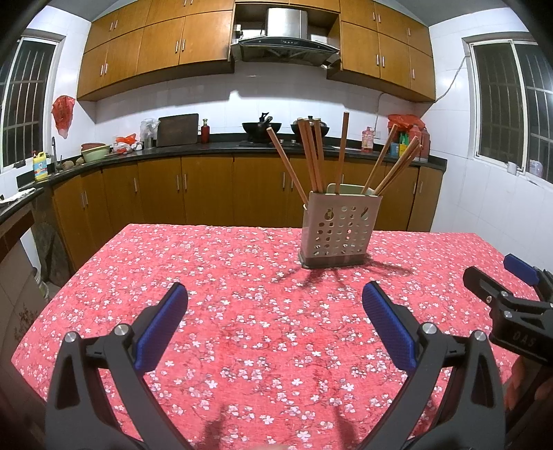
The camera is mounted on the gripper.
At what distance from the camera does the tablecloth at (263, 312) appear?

Approximately 0.281 m

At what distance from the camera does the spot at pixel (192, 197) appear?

Approximately 1.459 m

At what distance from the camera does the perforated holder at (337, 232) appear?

Approximately 0.361 m

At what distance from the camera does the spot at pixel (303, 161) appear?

Approximately 1.440 m

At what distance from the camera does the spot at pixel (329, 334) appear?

Approximately 0.245 m

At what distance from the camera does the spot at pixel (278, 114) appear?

Approximately 1.786 m

